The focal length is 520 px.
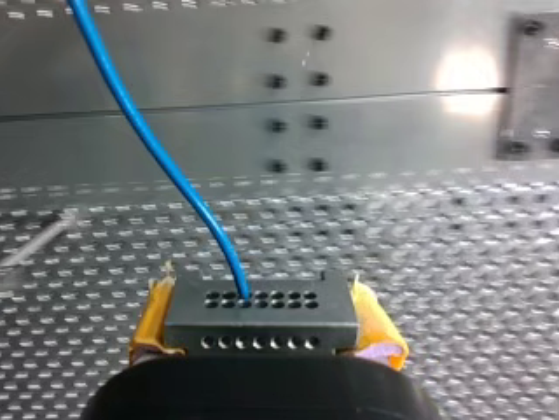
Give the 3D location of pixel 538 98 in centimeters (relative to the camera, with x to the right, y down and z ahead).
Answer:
(17.9, -7.7, 37.7)

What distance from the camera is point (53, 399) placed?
1.431 ft

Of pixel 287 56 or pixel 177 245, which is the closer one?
pixel 287 56

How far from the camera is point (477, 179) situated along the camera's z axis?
39.6 cm

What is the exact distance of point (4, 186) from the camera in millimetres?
389

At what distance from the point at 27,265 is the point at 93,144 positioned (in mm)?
113

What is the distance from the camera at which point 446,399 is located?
1.460ft

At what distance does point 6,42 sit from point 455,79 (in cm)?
31.4

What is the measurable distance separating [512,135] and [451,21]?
91 millimetres

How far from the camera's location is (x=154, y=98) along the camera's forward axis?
0.376 m

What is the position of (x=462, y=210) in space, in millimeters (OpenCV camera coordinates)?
(136, 1, 402)

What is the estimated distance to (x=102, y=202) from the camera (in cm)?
39.4

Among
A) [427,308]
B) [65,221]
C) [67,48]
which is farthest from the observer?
[427,308]

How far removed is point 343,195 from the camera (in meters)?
0.397

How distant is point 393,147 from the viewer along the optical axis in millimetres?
389

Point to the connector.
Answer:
[261, 321]

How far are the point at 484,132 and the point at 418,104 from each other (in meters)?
0.053

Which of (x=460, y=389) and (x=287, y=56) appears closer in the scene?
(x=287, y=56)
